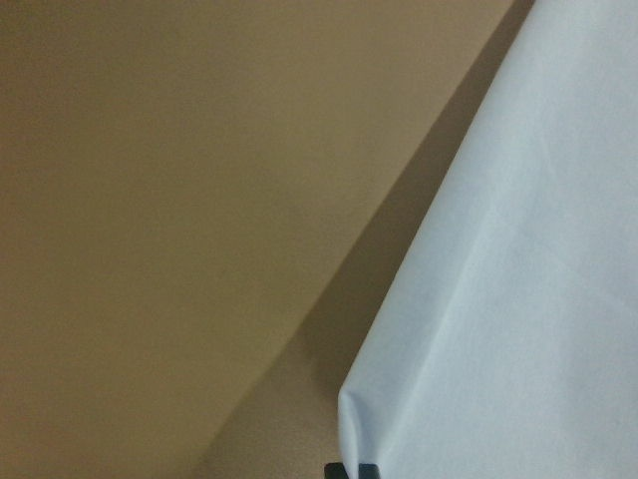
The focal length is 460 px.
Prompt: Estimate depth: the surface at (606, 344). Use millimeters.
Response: Looks like 208 millimeters.

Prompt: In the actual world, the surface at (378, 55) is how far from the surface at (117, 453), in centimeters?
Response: About 20.0 centimeters, straight-line.

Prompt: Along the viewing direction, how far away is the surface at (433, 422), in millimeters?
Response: Close to 189 millimeters.

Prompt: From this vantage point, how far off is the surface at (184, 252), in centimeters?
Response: The surface at (184, 252) sits about 19.3 centimeters away.

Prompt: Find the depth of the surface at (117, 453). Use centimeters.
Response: Maybe 19.0 centimeters.

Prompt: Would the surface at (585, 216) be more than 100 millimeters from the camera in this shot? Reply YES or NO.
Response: YES

